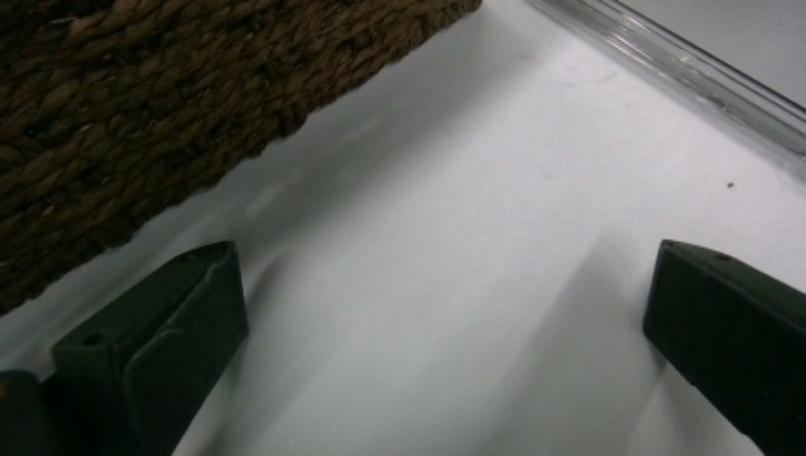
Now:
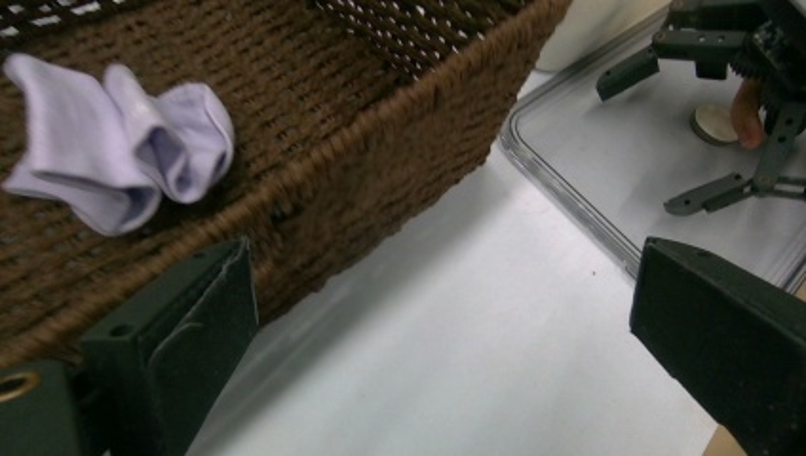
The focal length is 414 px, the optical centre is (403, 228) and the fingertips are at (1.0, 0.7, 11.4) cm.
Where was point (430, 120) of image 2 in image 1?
out of view
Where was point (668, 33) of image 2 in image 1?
out of view
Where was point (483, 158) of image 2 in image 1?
[479, 2]
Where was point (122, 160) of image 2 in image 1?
out of view
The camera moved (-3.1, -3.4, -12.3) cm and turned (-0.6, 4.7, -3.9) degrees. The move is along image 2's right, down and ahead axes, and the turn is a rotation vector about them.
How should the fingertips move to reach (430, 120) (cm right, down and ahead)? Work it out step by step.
Same point in image 1: out of view, so can't triangulate
Depth by eye ≈ 15.1 cm
Right of the camera = (x − centre x) × depth / focal length = (430 − 403) × 15.1 / 414 = 1.0 cm
Down from the camera = (y − centre y) × depth / focal length = (120 − 228) × 15.1 / 414 = -3.9 cm
From the fingertips = (right, down, depth) − fingertips = (1.0, -3.9, 15.1) − (1.0, 0.7, 11.4) = (0.0, -4.6, 3.7) cm
Between the fingers? no
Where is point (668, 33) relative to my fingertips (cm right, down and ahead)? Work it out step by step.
Same point in image 1: out of view, so can't triangulate
Depth by eye ≈ 26.4 cm
Right of the camera ≈ 17.1 cm
Down from the camera ≈ -12.6 cm
From the fingertips = (right, down, depth) − fingertips = (17.1, -12.6, 26.4) − (1.0, 0.7, 11.4) = (16.1, -13.3, 15.0) cm
Between the fingers? no
